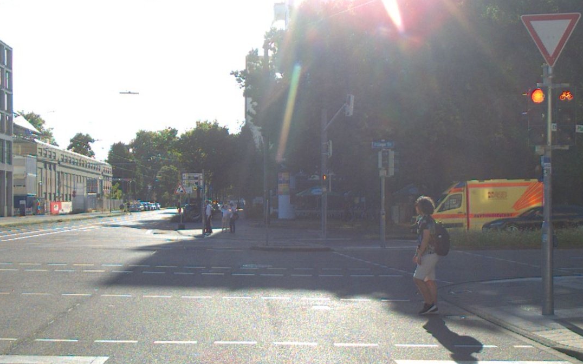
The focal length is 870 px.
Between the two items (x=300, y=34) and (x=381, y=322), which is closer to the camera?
(x=381, y=322)

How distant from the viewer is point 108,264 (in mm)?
23114

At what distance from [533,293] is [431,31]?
32020 mm

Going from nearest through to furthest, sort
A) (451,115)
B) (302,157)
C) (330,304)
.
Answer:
(330,304)
(451,115)
(302,157)

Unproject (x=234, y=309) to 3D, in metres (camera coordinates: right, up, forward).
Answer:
(-0.91, -1.92, 13.76)

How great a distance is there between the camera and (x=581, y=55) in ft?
156

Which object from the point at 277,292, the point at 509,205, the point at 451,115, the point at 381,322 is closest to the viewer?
the point at 381,322

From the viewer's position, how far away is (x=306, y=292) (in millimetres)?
16455

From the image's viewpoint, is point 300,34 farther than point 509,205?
Yes

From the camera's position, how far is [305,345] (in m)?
10.0

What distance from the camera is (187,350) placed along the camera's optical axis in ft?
31.7

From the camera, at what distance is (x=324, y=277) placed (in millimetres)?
20082

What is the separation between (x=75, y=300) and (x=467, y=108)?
115ft

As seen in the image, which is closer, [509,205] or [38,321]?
[38,321]

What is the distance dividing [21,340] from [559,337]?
6.47m

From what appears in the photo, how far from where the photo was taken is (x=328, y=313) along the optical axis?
13.4m

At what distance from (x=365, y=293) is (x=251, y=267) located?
6.59 meters

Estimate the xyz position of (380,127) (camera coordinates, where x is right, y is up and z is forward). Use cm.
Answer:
(473, 276, 4722)

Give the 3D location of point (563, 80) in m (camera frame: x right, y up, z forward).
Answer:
(14.43, 5.11, 47.11)

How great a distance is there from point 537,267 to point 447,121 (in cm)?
2602

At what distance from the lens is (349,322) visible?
487 inches

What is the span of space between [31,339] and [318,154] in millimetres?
39460

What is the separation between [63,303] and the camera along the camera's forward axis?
14.0 m
